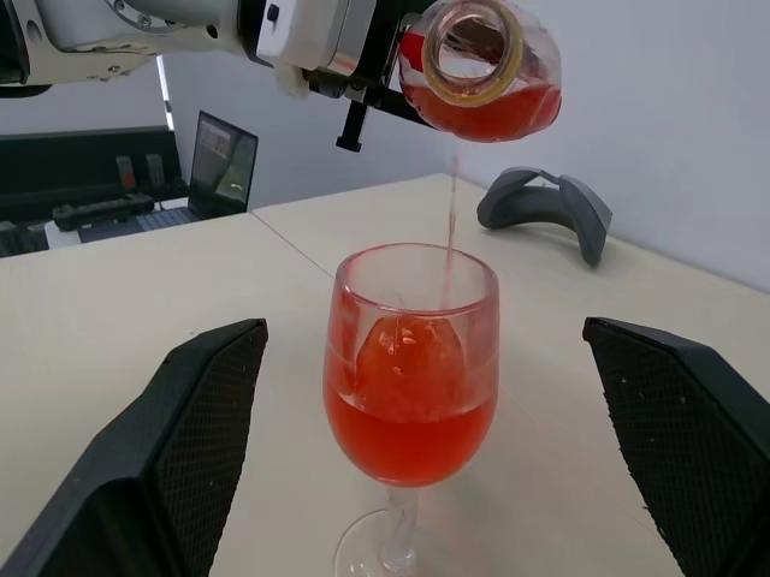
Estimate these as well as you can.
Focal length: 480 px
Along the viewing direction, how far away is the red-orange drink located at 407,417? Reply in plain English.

Looking through the camera, the red-orange drink located at 407,417 is about 16.0cm away.

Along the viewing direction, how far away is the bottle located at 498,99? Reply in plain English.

Looking through the camera, the bottle located at 498,99 is about 16.5cm away.

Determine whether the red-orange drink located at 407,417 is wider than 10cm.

no

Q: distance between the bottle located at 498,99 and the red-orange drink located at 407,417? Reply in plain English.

The real-world distance between the bottle located at 498,99 and the red-orange drink located at 407,417 is approximately 11.4cm.

